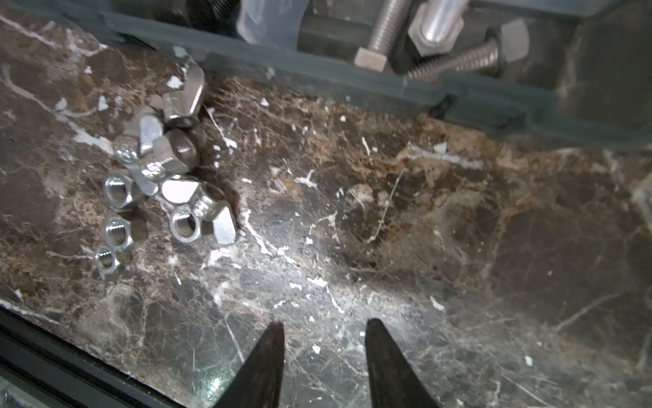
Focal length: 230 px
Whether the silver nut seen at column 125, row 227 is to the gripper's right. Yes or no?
No.
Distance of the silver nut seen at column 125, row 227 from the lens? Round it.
I'd estimate 6 inches.
